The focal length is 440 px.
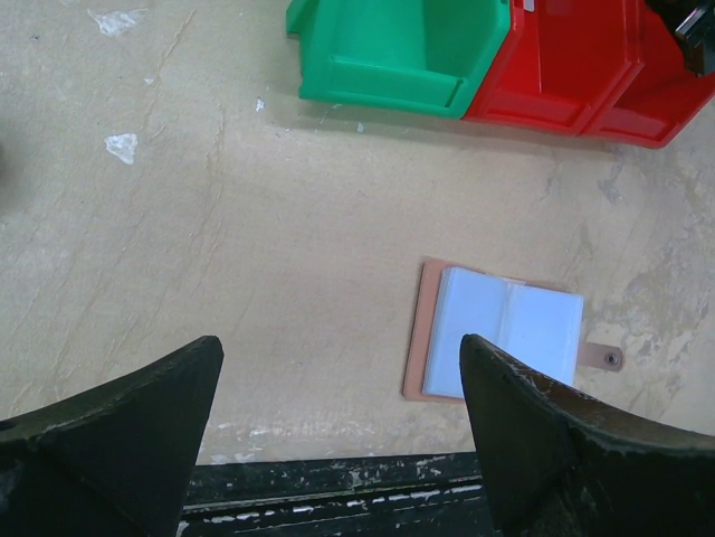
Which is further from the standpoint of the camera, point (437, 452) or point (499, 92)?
point (437, 452)

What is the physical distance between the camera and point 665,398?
0.46 m

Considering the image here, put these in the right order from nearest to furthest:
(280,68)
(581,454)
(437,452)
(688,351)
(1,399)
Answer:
1. (581,454)
2. (1,399)
3. (280,68)
4. (437,452)
5. (688,351)

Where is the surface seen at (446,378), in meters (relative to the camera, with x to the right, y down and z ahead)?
(0.062, 0.079, 0.323)

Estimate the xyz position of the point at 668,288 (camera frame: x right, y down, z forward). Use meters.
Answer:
(0.329, 0.017, 0.462)

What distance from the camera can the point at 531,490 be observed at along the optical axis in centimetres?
8.9

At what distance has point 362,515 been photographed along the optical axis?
0.30 meters

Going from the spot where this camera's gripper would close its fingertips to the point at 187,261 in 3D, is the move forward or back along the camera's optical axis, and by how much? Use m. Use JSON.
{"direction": "forward", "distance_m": 0.108}

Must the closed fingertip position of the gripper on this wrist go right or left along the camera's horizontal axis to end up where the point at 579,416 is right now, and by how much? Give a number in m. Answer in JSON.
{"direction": "right", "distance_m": 0.048}

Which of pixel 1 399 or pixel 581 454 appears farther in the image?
pixel 1 399

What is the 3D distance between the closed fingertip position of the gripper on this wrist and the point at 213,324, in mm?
141

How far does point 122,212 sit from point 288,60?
0.14 metres

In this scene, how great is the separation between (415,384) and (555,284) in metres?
0.17

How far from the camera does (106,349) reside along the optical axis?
0.24 m

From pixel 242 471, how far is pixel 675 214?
19.62 inches

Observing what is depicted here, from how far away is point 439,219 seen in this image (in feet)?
1.10

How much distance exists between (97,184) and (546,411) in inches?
9.82

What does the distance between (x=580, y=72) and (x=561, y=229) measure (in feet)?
0.43

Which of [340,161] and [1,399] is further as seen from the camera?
[340,161]

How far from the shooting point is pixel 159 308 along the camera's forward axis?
25.0 centimetres

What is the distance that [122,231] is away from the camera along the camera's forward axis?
9.51 inches

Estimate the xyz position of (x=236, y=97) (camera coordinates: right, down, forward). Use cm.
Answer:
(-7.9, -10.9, 27.0)

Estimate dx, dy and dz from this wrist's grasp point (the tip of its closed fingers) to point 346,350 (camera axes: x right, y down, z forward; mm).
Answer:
(-3, 29, 152)

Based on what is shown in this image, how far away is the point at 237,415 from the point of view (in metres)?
0.27

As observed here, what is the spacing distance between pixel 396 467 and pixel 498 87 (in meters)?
0.28

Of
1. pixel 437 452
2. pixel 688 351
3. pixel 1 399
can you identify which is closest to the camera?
pixel 1 399

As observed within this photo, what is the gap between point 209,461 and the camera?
0.855 ft
